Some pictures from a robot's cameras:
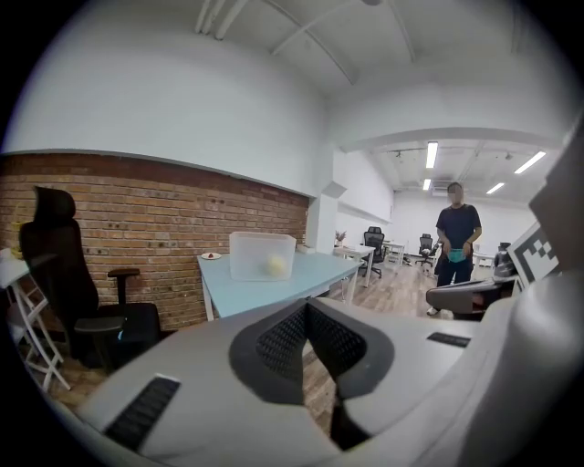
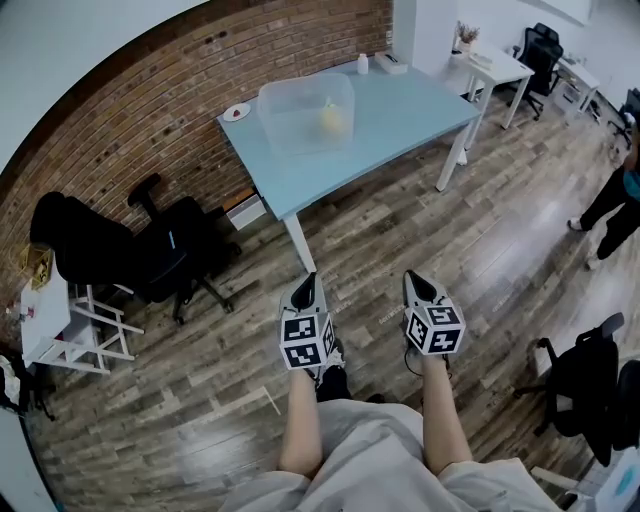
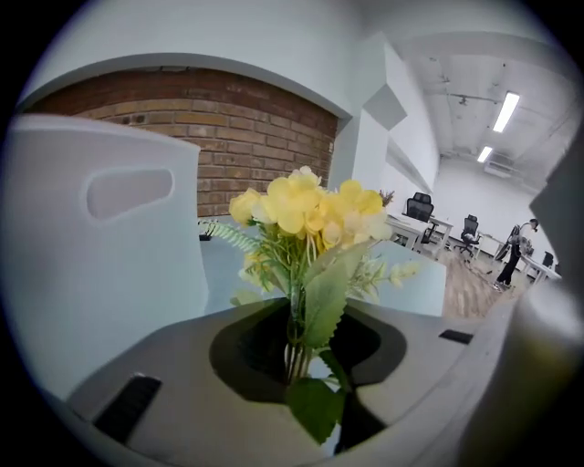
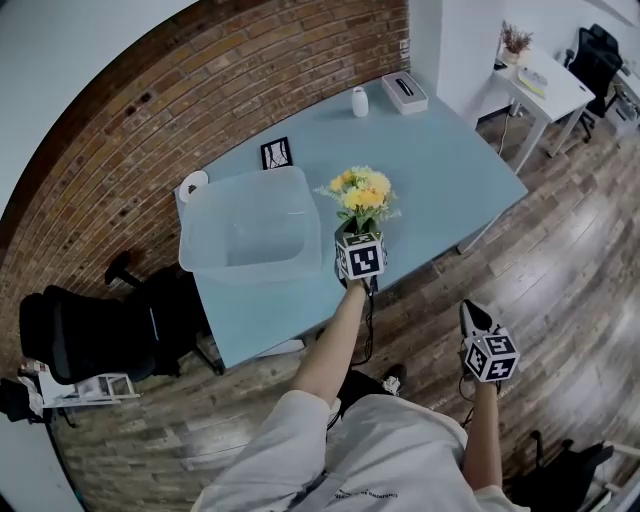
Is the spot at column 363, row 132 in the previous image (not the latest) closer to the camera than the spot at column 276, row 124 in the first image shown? Yep.
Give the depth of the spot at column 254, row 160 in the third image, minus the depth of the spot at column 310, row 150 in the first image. -0.89 m.
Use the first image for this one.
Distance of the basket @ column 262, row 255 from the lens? 0.66 m.
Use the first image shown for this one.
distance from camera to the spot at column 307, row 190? 1.52 m.
